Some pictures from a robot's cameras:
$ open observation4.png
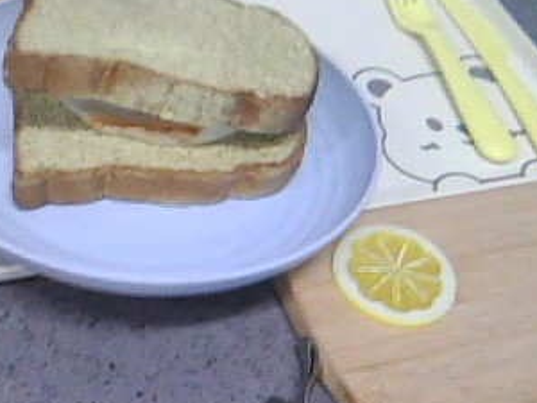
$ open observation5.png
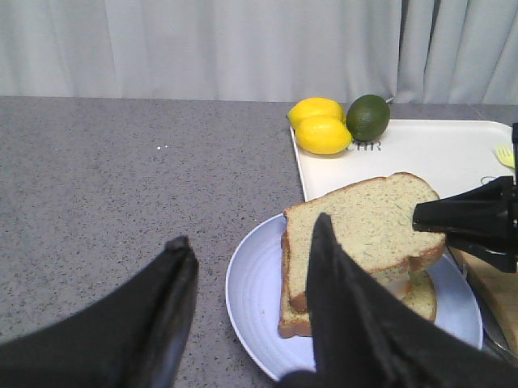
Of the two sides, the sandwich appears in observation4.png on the left.
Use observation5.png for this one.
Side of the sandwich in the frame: right.
